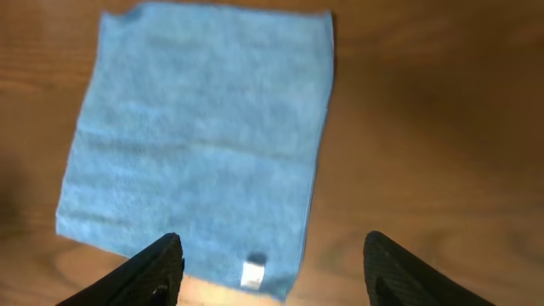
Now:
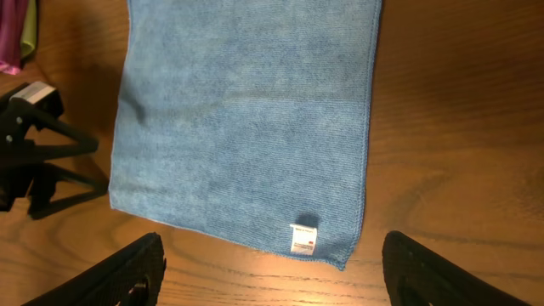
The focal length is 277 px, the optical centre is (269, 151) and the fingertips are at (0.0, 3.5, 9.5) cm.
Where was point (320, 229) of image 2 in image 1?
[267, 268]
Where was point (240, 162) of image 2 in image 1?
[201, 203]
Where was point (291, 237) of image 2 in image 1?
[241, 273]
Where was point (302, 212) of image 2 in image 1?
[253, 253]
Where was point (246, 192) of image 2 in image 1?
[204, 231]
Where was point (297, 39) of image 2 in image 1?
[261, 103]
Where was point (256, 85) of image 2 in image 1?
[222, 136]
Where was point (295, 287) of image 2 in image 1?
out of view
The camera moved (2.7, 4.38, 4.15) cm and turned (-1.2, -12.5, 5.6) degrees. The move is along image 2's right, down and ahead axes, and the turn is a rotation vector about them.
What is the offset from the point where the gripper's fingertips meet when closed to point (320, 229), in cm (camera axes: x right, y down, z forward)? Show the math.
Same point in image 1: (267, 268)
Lens distortion: small
Corrected for the turn = (267, 268) rotated by (1.2, 12.5, -5.6) degrees = (339, 261)
Shift in y = 261 - 229 = 32 px
Pixels from centre = 261 - 151 = 110 px
Depth = (focal length * move down - pixels from centre * move ahead) / shift = (277 * 4.38 - 110 * 4.15) / 32 = (1213.26 - 456.5) / 32 = 756.76 / 32 = 23.6 cm
Right of the camera = (x - centre x) * depth / focal length = (320 - 269) * 23.6 / 277 = 4.3 cm
Down from the camera = (y - centre y) * depth / focal length = (229 - 151) * 23.6 / 277 = 6.6 cm
From the fingertips = (right, down, depth) - fingertips = (4.3, 6.6, 23.6) - (0.0, 3.5, 9.5) = (4.3, 3.1, 14.1) cm
If I closed now, would that point be between the fingertips? no
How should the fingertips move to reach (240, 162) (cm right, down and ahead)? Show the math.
Same point in image 1: (201, 203)
Lens distortion: small
Corrected for the turn = (201, 203) rotated by (1.2, 12.5, -5.6) degrees = (268, 199)
Shift in y = 199 - 162 = 37 px
Pixels from centre = 199 - 151 = 48 px
Depth = (focal length * move down - pixels from centre * move ahead) / shift = (277 * 4.38 - 48 * 4.15) / 37 = (1213.26 - 199.2) / 37 = 1014.06 / 37 = 27.4 cm
Right of the camera = (x - centre x) * depth / focal length = (240 - 269) * 27.4 / 277 = -2.9 cm
Down from the camera = (y - centre y) * depth / focal length = (162 - 151) * 27.4 / 277 = 1.1 cm
From the fingertips = (right, down, depth) - fingertips = (-2.9, 1.1, 27.4) - (0.0, 3.5, 9.5) = (-2.9, -2.4, 17.9) cm
If I closed now, would that point be between the fingertips? no
